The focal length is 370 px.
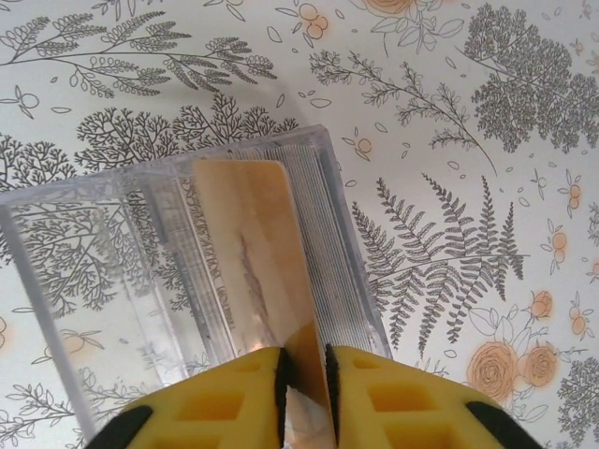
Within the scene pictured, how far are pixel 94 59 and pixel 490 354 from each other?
0.260 metres

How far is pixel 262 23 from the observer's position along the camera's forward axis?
173mm

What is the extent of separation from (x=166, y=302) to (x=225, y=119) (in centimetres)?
8.6

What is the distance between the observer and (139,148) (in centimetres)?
15.5

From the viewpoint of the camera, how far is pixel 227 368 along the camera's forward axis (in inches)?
3.04

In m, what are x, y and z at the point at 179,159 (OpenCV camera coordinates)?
(-0.054, -0.028, 0.161)

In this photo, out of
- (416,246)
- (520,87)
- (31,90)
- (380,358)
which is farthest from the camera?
(520,87)

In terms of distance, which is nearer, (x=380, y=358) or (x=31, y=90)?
(x=380, y=358)

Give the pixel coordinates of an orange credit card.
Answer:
(248,243)

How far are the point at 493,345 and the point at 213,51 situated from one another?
0.227m

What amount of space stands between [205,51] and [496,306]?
0.709 ft

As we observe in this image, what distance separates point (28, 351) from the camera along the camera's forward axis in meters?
0.141

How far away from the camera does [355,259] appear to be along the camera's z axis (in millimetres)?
190

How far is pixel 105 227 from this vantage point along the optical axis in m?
0.151

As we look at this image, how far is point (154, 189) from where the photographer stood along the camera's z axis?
0.157m

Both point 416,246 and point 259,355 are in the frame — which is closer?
point 259,355

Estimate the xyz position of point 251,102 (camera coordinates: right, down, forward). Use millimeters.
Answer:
(-24, -57, 171)

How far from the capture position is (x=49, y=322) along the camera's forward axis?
5.66 inches

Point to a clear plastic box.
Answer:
[103, 253]
